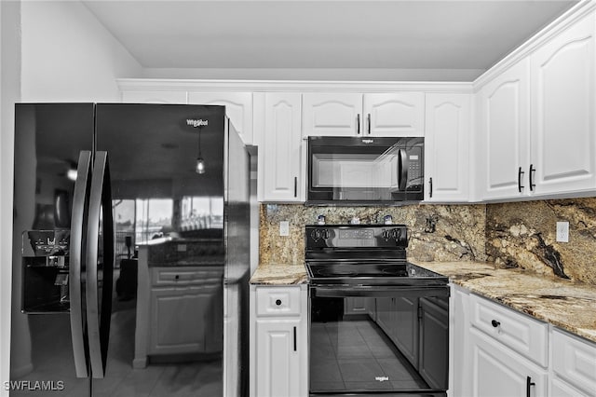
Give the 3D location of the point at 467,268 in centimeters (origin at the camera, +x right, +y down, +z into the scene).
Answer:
(114, 47, 239)

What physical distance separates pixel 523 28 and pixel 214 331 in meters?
2.49

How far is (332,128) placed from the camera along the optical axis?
2.42 m

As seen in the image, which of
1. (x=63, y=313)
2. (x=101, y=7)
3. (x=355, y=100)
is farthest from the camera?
(x=355, y=100)

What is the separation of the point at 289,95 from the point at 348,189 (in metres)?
0.76

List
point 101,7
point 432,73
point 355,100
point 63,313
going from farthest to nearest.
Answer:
1. point 432,73
2. point 355,100
3. point 101,7
4. point 63,313

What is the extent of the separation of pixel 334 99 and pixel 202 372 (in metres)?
1.81

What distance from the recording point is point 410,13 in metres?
2.03

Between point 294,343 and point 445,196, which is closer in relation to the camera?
point 294,343

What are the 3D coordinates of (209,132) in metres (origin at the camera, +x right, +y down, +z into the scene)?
(-0.34, -0.25, 1.36)

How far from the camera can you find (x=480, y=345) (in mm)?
1818

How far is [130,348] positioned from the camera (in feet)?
4.34

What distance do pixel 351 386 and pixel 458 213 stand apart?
1.51m

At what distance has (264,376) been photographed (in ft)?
6.72

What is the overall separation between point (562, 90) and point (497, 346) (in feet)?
4.02

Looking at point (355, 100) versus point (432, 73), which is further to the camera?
point (432, 73)

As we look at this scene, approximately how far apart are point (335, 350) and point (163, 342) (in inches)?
41.3

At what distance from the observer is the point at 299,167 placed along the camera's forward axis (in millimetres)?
2412

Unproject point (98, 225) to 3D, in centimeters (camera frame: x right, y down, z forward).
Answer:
(-71, 9, 126)

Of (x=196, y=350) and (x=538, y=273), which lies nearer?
(x=196, y=350)

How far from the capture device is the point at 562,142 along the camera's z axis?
1644 millimetres

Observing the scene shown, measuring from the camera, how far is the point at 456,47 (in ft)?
8.10

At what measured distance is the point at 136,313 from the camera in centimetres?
132
